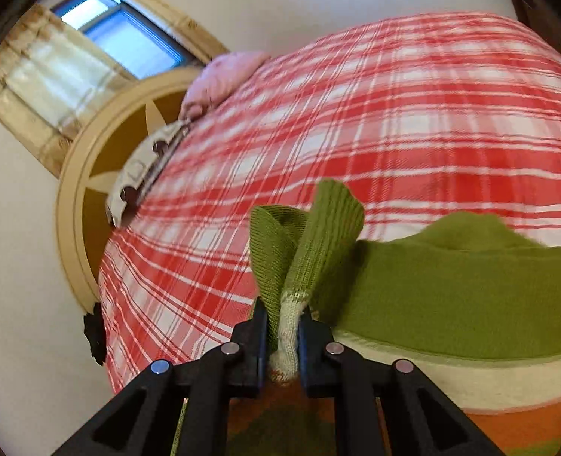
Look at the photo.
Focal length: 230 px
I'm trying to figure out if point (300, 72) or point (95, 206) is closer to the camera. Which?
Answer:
Point (300, 72)
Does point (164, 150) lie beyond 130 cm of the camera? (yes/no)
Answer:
No
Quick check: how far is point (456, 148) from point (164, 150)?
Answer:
113 cm
